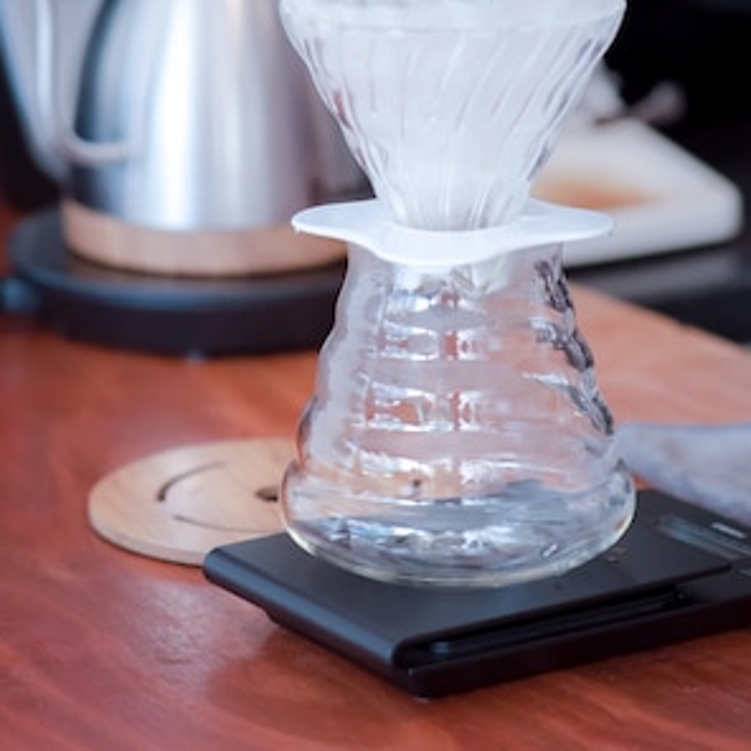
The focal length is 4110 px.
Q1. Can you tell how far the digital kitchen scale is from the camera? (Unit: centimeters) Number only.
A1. 122

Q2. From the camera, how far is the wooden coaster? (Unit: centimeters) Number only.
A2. 138

